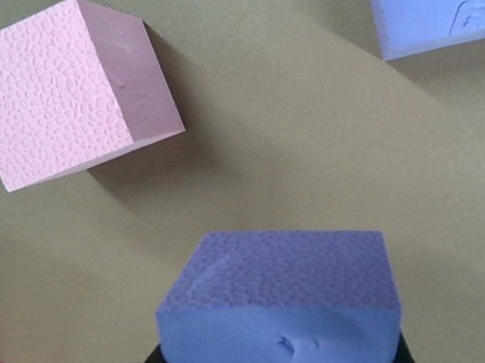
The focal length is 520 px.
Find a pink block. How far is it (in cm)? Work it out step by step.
Location: (64, 88)
Opposite edges: (35, 15), (94, 164)
Span in the image = √((94 - 35)² + (164 - 15)²) = 160 px
True span ≈ 6.2 cm
Depth = focal length × true span / span in the image = 520 × 6.2 / 160 = 20.1 cm
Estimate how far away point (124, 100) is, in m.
0.209
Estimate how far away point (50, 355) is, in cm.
28.7
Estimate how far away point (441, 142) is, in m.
0.255
